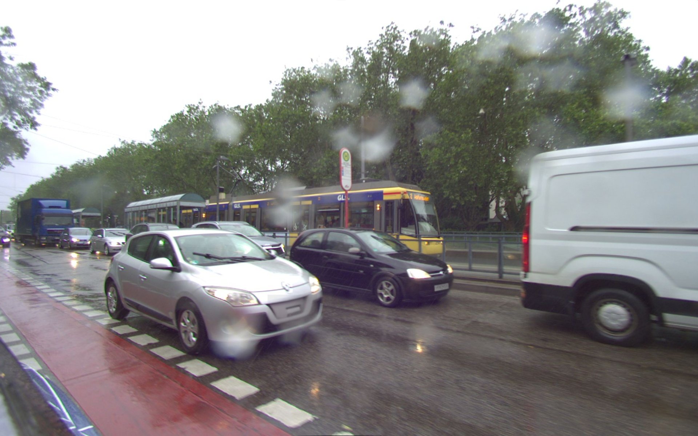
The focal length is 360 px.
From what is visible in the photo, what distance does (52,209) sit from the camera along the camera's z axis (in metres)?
30.2

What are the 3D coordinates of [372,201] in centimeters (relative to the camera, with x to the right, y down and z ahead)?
(117, -62, 1457)

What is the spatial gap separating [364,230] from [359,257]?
8.76 metres

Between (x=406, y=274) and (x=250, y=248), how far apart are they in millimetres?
2667

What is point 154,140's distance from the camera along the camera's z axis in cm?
6643

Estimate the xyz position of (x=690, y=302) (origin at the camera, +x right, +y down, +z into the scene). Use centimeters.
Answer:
(372, 89, 388)

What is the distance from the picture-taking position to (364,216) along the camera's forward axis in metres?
14.8

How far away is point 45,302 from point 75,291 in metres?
1.48

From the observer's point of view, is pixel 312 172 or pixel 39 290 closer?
pixel 39 290

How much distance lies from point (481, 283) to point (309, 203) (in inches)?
392

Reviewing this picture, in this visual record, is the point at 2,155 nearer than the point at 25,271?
No

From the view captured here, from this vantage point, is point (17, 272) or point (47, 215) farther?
point (47, 215)

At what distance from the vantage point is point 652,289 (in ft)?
13.2

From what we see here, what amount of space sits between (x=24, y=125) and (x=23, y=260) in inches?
627

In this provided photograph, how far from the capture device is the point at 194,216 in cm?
2438

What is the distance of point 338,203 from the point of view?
1568cm

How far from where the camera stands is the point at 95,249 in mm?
20034

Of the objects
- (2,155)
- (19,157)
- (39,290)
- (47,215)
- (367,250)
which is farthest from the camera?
(19,157)

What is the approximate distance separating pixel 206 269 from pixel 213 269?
0.10 metres

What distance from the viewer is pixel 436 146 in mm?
30121

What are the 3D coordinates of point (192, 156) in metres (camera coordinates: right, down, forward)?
(-21.98, -8.51, 52.84)

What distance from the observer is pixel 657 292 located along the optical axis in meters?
4.04

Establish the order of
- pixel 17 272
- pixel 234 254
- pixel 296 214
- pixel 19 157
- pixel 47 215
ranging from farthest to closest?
pixel 19 157
pixel 47 215
pixel 296 214
pixel 17 272
pixel 234 254
